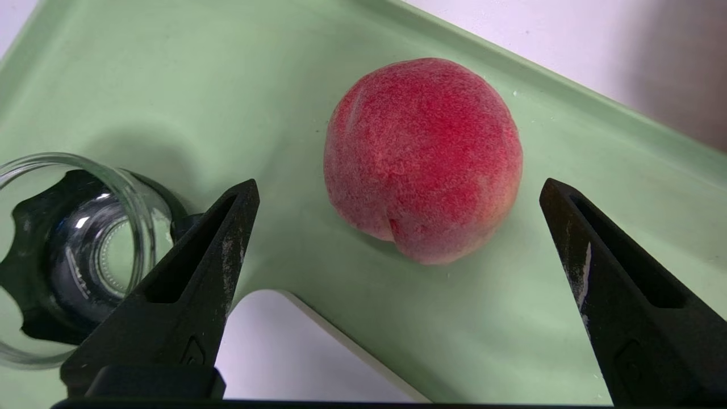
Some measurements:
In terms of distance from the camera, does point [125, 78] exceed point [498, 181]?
yes

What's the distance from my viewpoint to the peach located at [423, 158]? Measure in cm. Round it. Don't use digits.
eleven centimetres

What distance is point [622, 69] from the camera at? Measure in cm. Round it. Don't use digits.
eighteen centimetres

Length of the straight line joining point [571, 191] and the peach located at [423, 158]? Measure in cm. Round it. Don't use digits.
four centimetres

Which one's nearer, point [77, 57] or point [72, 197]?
point [72, 197]

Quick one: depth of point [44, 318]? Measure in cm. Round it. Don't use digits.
fifteen centimetres

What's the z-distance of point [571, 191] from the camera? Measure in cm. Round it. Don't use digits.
eleven centimetres

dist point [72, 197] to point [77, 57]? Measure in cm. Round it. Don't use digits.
nine centimetres

